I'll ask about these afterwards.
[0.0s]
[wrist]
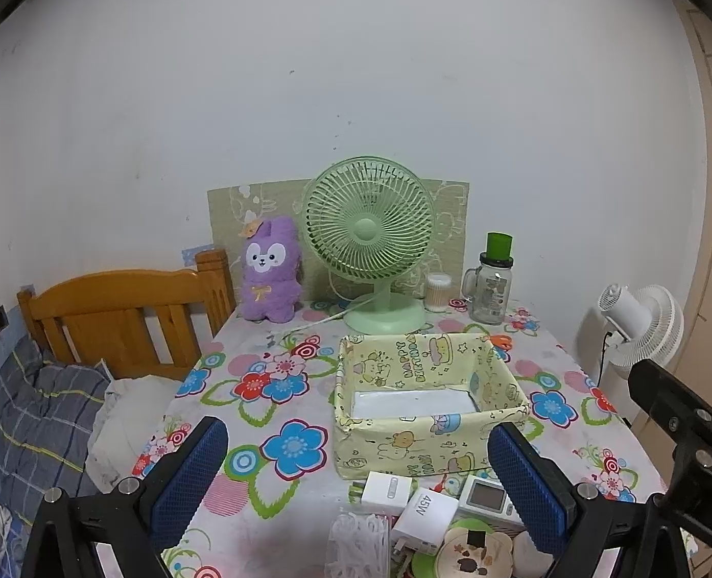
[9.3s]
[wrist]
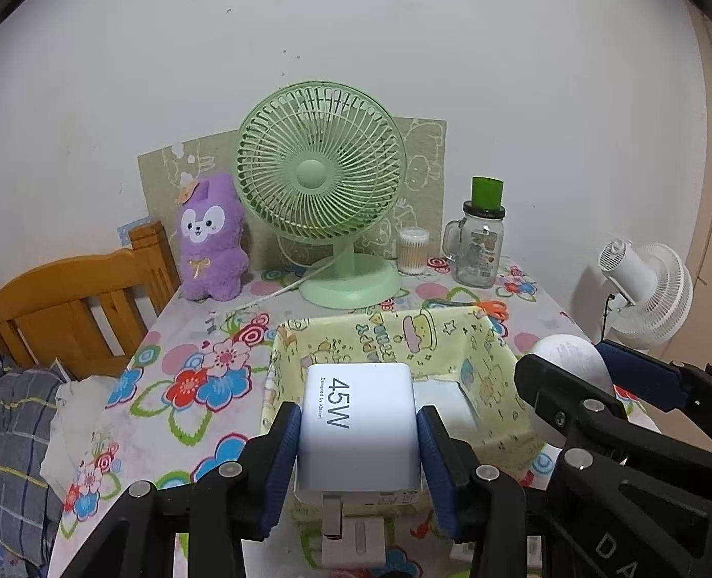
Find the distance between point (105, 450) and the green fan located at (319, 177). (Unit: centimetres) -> 40.8
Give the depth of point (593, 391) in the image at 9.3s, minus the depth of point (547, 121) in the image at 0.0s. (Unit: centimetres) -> -51.5
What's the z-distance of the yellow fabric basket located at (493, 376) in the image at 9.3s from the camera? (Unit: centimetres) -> 24.8
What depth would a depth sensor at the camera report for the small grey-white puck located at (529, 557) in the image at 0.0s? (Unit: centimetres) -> 17.2
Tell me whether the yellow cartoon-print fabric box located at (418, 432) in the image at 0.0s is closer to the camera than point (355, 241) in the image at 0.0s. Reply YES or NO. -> YES
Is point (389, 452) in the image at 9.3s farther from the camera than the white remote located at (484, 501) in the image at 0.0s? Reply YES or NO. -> NO
